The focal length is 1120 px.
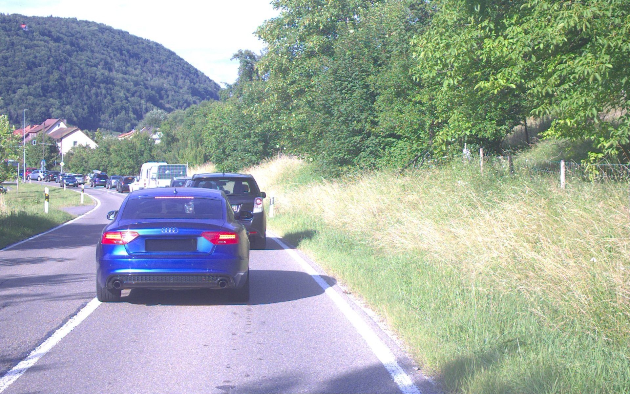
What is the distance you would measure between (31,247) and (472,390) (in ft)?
57.7

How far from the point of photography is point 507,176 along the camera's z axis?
88.4 ft

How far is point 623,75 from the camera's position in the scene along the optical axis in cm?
1902

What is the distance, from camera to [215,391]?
8.04m

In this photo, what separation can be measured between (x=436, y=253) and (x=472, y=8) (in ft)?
19.8

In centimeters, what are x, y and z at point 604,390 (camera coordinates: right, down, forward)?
(193, 130, 746)

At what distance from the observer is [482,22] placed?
25447mm

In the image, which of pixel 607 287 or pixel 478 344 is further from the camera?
pixel 607 287

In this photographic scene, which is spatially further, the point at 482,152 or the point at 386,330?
the point at 482,152

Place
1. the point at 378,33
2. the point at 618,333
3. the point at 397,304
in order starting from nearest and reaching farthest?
the point at 618,333
the point at 397,304
the point at 378,33

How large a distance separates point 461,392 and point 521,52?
13172 millimetres

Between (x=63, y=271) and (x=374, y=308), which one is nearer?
(x=374, y=308)

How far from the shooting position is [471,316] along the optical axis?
10.9m

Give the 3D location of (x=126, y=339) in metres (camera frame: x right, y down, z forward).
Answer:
(-1.76, 1.37, 10.56)

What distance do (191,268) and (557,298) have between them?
4.04 metres

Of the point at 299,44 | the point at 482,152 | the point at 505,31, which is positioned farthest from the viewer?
the point at 299,44

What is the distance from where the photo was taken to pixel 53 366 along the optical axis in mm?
8987

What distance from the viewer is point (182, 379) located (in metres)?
8.59

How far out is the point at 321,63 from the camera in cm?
5239

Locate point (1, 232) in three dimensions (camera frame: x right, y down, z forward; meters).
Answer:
(-7.30, 0.93, 26.37)

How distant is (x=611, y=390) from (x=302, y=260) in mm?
13591

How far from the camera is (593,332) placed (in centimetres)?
992

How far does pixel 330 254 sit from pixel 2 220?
42.2ft
